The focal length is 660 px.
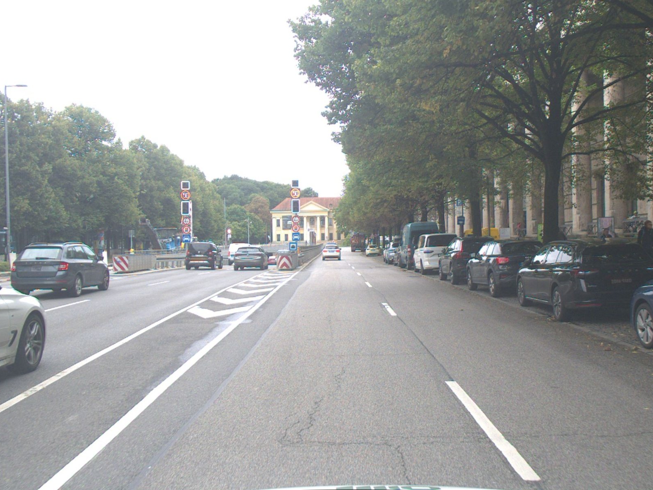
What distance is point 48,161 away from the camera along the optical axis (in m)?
74.2

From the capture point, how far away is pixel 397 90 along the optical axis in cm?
1347

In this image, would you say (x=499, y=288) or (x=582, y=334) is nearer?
(x=582, y=334)

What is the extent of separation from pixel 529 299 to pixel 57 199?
6632cm

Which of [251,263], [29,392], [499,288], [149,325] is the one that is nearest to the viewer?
[29,392]

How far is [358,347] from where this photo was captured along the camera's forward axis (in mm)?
9728

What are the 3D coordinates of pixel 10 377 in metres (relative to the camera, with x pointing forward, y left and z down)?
(7.25, 3.40, 1.36)

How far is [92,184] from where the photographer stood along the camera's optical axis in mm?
77290

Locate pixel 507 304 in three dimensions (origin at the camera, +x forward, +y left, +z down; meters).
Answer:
(16.40, -4.54, 1.43)

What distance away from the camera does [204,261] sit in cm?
3972

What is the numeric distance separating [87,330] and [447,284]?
15.8 metres

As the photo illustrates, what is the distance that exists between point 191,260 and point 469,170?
18.4 m

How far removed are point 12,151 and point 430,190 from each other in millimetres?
44347

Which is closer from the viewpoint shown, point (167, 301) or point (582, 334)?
point (582, 334)

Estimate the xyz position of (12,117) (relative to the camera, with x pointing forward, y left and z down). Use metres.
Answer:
(66.03, 30.80, -11.91)

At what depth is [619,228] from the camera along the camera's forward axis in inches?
1399

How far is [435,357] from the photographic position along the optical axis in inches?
352

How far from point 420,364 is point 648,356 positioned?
324cm

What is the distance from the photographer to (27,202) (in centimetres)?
6477

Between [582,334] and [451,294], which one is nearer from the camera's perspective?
[582,334]

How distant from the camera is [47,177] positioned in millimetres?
65791

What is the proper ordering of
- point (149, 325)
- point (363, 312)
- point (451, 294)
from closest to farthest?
1. point (149, 325)
2. point (363, 312)
3. point (451, 294)

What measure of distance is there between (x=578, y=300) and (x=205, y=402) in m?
7.94
